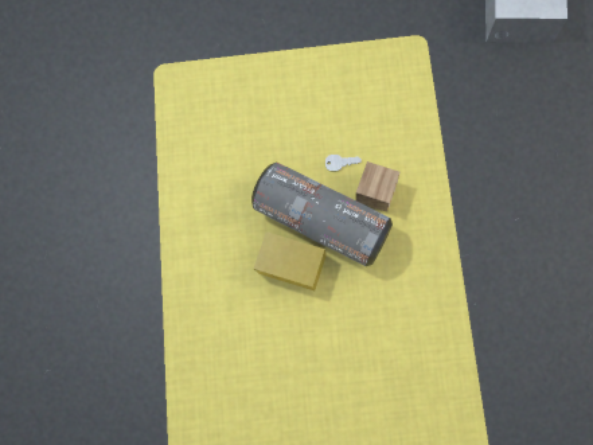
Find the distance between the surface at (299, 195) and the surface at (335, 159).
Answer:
80 mm.
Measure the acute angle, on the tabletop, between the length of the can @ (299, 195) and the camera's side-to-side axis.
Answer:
29°.
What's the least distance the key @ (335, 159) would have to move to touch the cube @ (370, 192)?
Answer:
12 mm.
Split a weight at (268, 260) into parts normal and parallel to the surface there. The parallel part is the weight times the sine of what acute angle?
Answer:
0°.
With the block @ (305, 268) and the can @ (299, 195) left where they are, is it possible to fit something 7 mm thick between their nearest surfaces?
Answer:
No.
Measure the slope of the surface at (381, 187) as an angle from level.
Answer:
0°.
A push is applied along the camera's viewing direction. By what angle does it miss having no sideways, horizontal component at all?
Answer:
15°.
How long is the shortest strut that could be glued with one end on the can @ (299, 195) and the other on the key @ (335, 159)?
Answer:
29 mm.
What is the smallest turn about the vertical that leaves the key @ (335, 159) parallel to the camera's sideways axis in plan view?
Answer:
4°.
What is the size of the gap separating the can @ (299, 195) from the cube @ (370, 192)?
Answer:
6 mm.
